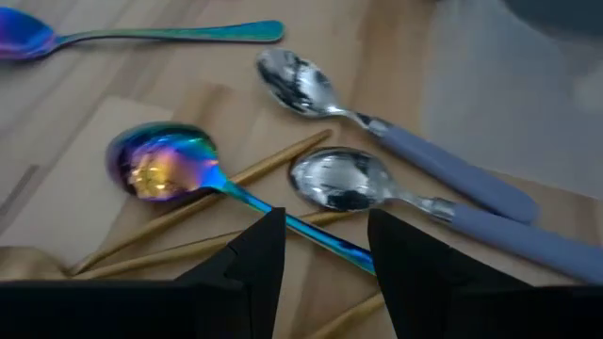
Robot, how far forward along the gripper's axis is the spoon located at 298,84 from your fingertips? The spoon located at 298,84: 8.1 cm.
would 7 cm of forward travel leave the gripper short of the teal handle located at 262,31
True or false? true
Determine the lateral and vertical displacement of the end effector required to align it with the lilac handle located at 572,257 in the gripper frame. Translate 11.8 cm to the right and 3.2 cm down.
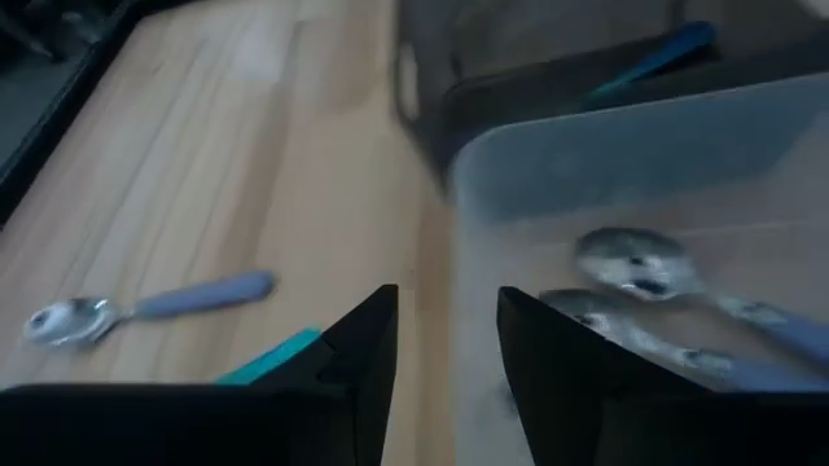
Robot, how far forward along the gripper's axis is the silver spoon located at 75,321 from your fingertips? The silver spoon located at 75,321: 13.2 cm.
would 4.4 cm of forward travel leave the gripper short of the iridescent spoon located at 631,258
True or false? true
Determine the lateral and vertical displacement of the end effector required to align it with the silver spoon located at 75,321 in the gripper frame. Translate 22.8 cm to the left and 8.6 cm down.
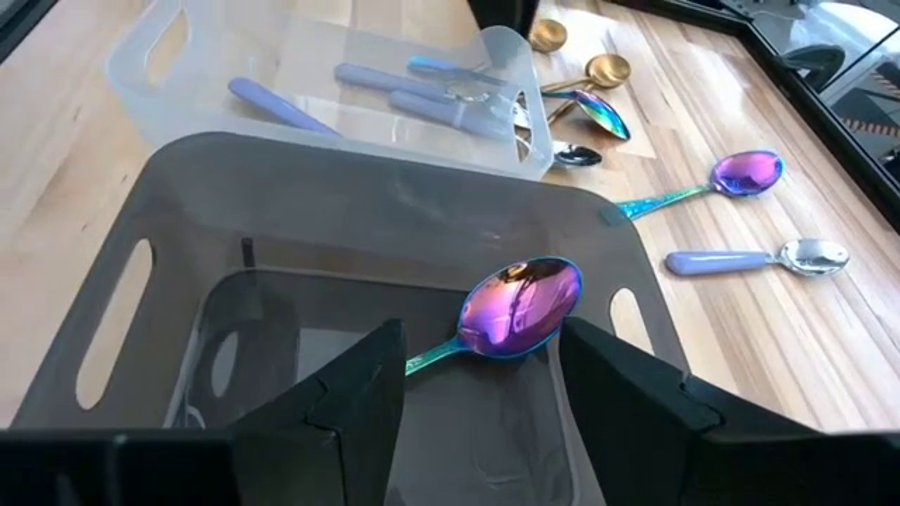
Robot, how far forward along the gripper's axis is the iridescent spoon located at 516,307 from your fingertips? The iridescent spoon located at 516,307: 9.0 cm.
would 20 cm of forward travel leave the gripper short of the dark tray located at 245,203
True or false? false
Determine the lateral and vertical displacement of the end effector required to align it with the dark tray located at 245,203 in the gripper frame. Translate 9.7 cm to the left and 0.9 cm up.
